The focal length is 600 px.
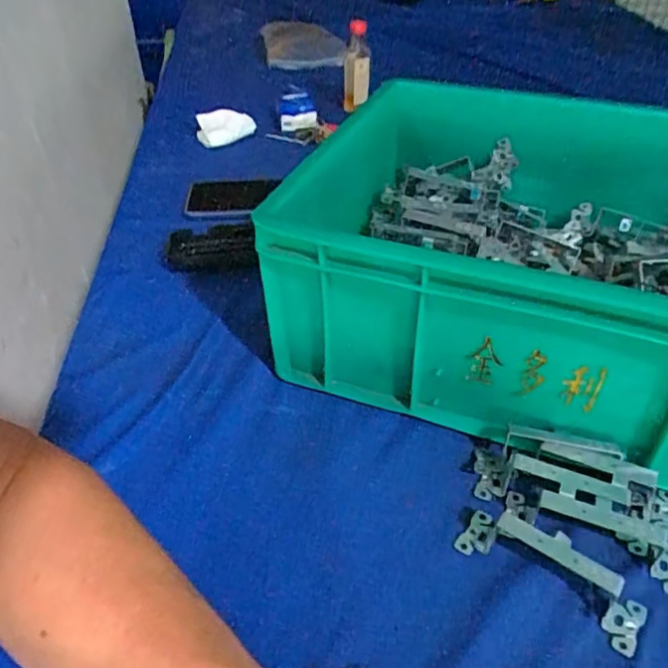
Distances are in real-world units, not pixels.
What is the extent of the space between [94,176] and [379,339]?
39.37 inches

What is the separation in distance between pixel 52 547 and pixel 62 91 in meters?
1.112

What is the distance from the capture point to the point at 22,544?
0.991 feet

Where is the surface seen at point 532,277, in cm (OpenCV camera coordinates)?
(10.9, -3.1, 32.9)

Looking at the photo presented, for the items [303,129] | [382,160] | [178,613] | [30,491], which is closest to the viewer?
[178,613]

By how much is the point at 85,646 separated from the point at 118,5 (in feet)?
4.427

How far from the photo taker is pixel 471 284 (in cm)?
35.1

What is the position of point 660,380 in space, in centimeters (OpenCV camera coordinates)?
(19.1, 2.7, 35.1)

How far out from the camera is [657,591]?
34.6 centimetres

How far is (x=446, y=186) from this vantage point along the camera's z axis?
0.538 meters

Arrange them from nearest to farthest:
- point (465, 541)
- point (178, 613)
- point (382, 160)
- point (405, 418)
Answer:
1. point (178, 613)
2. point (465, 541)
3. point (405, 418)
4. point (382, 160)

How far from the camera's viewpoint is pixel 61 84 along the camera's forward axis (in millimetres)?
1162

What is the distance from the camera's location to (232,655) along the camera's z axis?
0.278 meters

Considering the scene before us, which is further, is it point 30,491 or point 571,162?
point 571,162

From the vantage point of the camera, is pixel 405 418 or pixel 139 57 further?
pixel 139 57

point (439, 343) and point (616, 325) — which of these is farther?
point (439, 343)

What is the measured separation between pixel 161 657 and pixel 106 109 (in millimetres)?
1180

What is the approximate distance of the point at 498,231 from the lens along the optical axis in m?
0.546

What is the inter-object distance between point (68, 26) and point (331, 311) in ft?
3.564

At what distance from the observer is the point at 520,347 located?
1.220 ft

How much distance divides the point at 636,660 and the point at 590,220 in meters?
0.394

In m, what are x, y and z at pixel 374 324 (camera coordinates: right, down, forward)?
(0.027, -0.006, 0.408)

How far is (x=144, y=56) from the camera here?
4.679ft
